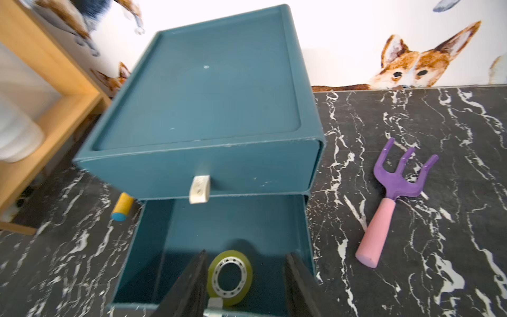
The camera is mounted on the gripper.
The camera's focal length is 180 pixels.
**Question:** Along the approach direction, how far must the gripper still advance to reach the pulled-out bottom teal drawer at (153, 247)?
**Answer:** roughly 93 mm

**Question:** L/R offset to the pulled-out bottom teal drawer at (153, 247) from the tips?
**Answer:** left 119 mm

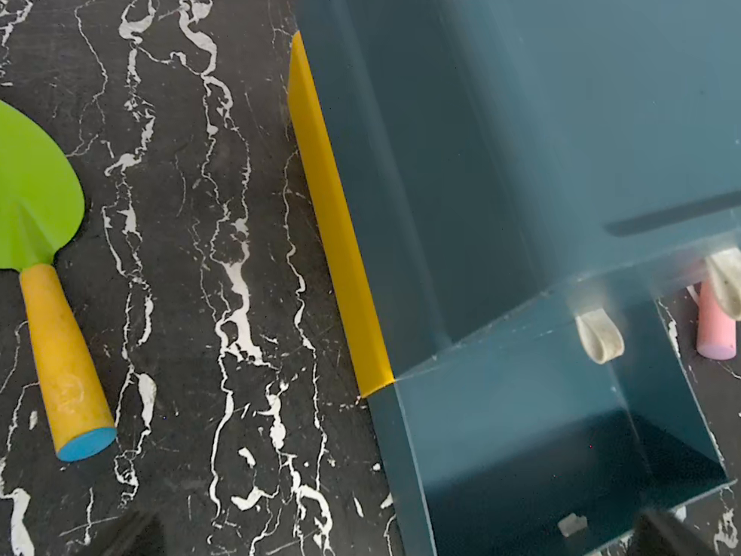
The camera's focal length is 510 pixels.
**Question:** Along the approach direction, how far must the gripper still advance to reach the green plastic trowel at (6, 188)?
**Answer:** roughly 213 mm

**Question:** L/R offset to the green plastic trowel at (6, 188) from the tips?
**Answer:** left 226 mm

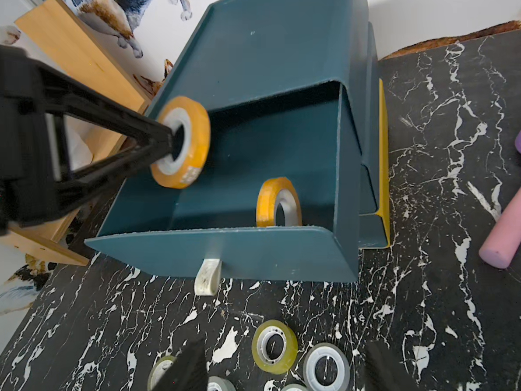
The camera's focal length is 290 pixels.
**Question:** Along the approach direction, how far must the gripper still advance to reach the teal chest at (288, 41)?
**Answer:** roughly 196 mm

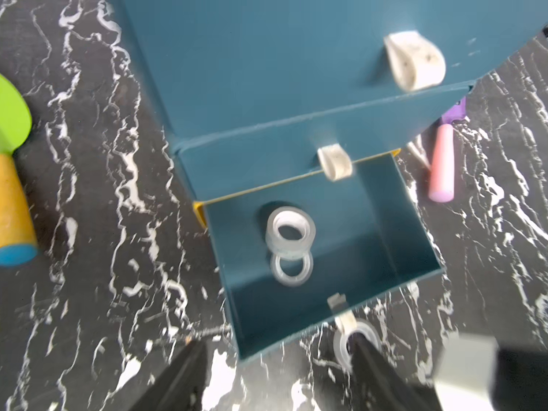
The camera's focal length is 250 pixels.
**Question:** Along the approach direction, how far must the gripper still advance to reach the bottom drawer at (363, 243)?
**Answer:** roughly 163 mm

